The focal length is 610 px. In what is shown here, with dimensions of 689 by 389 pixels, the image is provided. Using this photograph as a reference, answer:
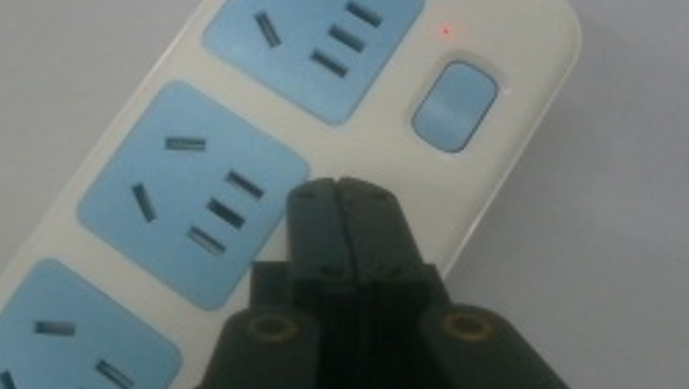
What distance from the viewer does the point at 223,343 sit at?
0.219 feet

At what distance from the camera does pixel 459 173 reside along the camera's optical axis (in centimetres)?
11.6

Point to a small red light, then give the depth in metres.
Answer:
[445, 31], 0.121 metres

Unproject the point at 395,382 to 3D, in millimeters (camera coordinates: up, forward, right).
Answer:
(-24, 79, 6)

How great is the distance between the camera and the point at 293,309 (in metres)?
0.075

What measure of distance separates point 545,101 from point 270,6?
57 millimetres

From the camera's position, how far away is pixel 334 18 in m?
0.120

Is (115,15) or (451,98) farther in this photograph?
(115,15)

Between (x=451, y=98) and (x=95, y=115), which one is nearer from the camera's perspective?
(x=451, y=98)

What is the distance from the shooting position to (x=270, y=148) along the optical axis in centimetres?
11.4

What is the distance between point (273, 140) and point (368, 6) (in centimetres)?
3.3

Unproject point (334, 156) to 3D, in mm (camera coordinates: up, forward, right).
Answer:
(7, 115, -2)

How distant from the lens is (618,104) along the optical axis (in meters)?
0.152

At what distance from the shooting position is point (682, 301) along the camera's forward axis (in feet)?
0.474

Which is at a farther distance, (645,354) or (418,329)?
(645,354)

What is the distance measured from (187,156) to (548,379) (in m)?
0.075

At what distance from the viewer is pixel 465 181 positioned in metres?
0.116

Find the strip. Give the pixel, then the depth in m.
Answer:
[154,201], 0.111 m

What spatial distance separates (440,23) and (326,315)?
7.0cm

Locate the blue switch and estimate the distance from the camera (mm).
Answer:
(454, 104), 118 mm
